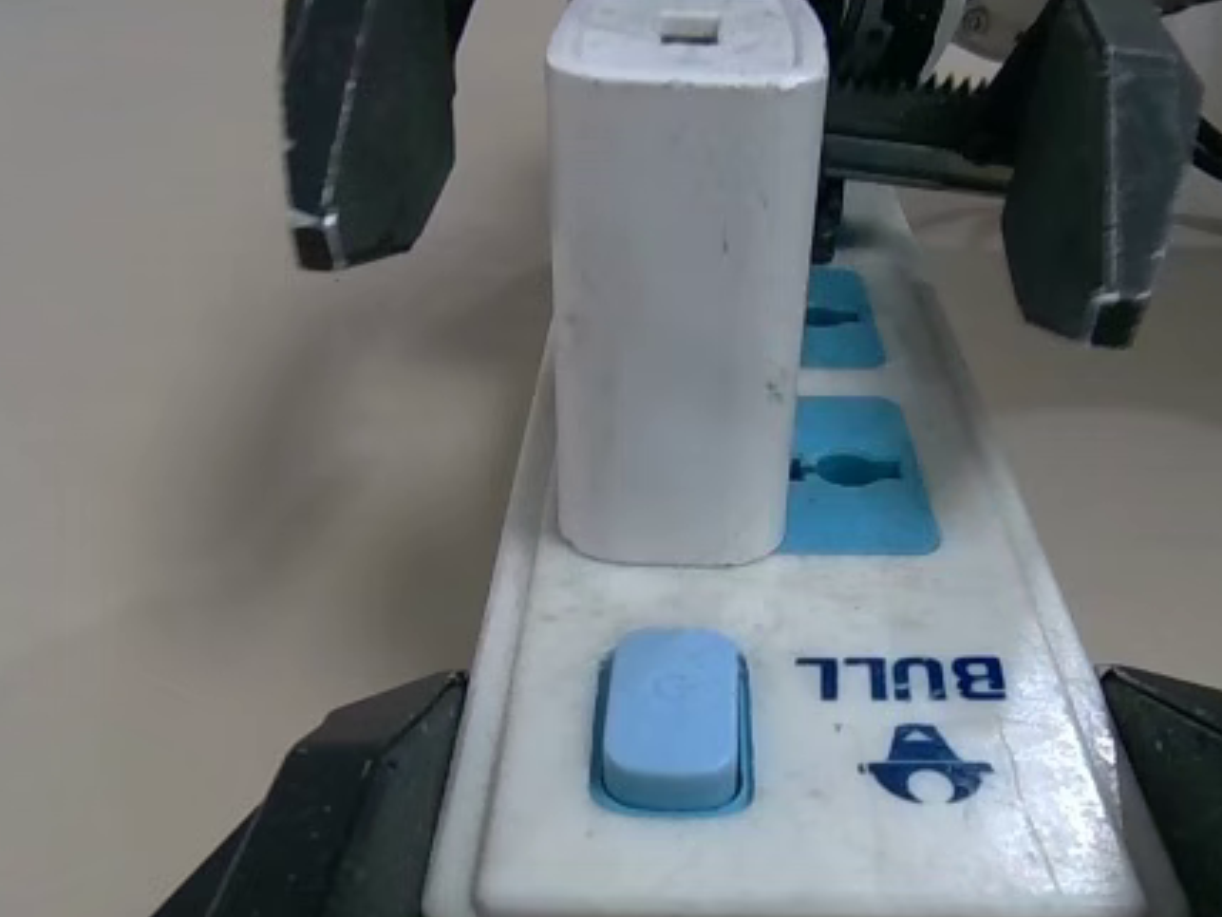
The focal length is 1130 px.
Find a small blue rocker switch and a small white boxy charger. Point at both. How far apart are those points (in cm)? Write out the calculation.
Small blue rocker switch: pixel (667, 721), depth ~ 9.0 cm
Small white boxy charger: pixel (676, 283), depth ~ 9.2 cm
Difference across the image ~ 3.6 cm
Depth difference = 9.2 - 9.0 = 0.2 cm
Total distance = sqrt(difference across the image**2 + depth difference**2) = sqrt(3.6**2 + 0.2**2) = 3.6 cm
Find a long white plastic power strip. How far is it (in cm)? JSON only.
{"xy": [784, 795], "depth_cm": 8.9}
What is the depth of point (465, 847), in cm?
8.7
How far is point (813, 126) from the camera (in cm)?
8.7
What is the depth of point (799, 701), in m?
0.097
